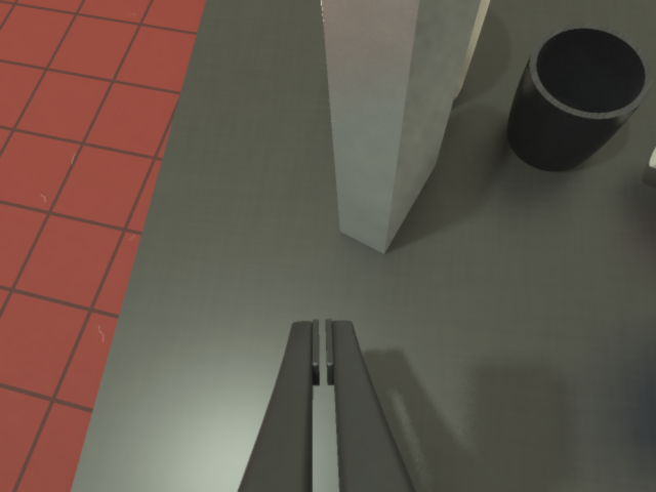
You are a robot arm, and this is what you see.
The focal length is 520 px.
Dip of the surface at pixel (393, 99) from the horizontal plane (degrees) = 90
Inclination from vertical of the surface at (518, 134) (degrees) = 6
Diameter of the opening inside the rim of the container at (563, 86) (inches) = 2
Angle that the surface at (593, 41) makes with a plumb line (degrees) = 0
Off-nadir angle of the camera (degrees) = 21
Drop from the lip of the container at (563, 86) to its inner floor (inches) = 2
